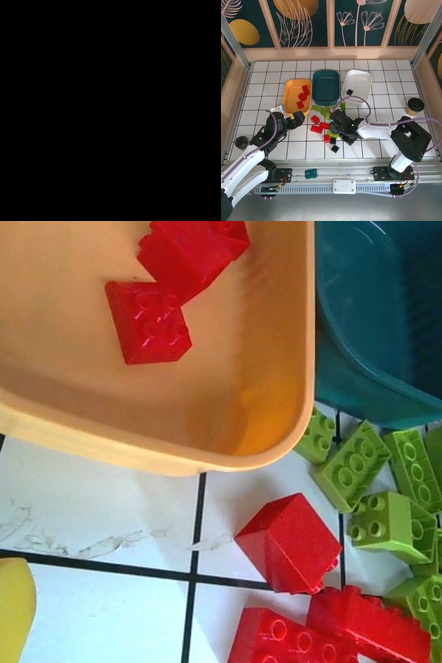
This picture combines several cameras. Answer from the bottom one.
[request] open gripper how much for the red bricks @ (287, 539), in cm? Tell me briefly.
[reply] Approximately 4.3 centimetres.
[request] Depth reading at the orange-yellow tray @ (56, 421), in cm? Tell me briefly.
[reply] The depth is 14.3 centimetres.
